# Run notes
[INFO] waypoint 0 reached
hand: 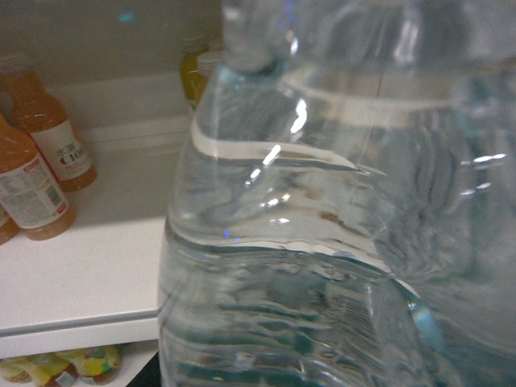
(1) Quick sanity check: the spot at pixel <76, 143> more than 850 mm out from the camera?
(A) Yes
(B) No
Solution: B
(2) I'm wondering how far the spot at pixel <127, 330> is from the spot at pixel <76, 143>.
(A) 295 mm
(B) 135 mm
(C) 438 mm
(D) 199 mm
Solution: A
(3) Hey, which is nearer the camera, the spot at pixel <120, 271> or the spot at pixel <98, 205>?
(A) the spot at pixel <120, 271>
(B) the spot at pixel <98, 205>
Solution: A
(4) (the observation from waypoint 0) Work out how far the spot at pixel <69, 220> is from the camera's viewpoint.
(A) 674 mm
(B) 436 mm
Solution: B
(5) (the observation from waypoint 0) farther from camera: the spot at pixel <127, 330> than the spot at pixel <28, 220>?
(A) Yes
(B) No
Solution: B
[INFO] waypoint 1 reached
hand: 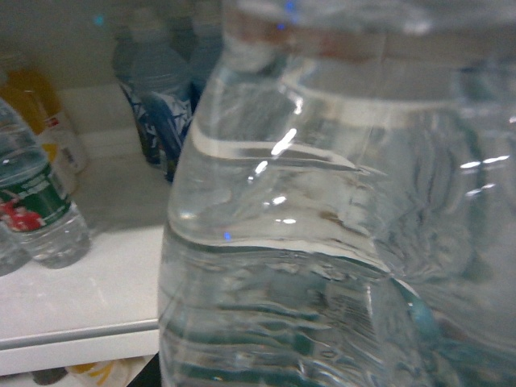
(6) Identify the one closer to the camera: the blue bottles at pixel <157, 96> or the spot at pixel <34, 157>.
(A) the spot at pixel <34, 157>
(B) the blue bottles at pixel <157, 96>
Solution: A
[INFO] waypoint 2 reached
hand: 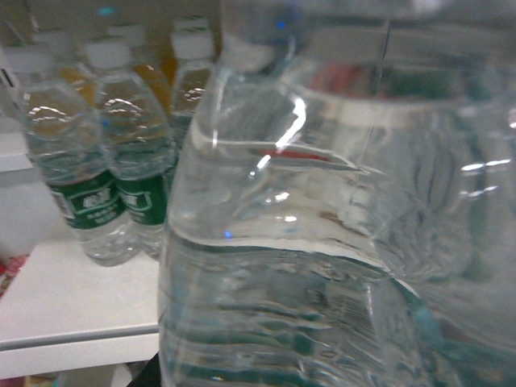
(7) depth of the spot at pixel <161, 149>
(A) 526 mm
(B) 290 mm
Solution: B
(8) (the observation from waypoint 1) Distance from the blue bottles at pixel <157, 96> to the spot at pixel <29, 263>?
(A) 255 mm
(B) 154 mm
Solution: A
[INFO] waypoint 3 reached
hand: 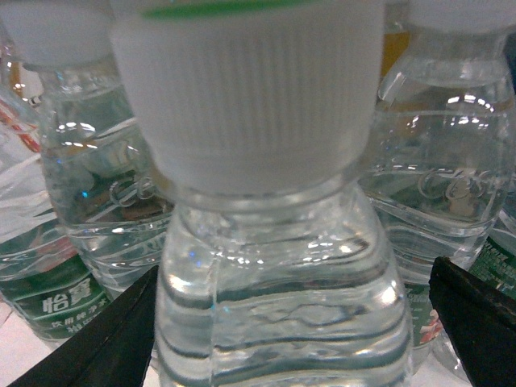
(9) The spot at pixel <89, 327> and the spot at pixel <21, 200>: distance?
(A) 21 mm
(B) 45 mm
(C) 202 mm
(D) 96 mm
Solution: D
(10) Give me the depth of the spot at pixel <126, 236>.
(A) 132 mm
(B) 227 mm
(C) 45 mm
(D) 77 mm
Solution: A
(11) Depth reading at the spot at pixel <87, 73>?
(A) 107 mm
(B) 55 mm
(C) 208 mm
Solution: A
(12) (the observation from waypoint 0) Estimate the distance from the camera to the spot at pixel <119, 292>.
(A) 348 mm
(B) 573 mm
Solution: A
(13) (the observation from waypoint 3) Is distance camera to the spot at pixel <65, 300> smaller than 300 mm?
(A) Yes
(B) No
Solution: A
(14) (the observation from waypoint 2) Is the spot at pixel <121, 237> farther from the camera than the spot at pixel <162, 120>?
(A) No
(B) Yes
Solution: B
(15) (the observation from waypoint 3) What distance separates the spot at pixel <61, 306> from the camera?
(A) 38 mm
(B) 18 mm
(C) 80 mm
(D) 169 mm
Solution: D
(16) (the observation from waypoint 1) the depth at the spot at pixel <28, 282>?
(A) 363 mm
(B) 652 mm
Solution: A
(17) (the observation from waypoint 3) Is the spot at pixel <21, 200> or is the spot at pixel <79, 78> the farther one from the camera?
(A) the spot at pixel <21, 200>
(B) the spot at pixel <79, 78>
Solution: A
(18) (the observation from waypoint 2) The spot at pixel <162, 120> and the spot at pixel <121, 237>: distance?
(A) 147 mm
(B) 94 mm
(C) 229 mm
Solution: A
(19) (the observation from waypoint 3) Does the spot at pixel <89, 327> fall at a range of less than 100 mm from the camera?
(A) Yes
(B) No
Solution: A
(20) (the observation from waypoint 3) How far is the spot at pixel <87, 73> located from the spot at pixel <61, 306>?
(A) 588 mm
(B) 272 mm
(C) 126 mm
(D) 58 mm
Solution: C
